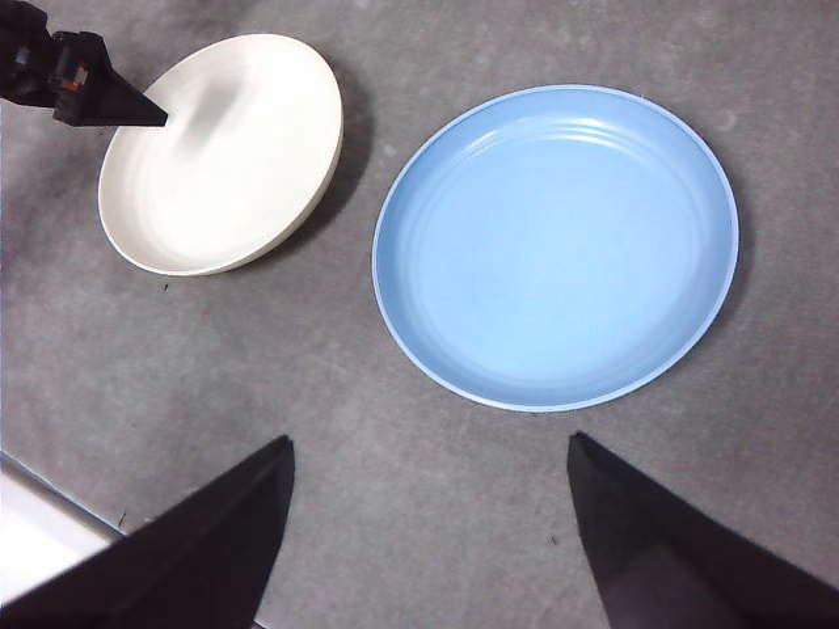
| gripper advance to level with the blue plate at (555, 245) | 9.3 inches |
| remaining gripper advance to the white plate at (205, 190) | 13.6 inches |
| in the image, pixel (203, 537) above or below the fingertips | below |
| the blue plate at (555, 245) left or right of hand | right |
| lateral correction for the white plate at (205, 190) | left |
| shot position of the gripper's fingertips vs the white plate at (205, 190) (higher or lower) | lower |
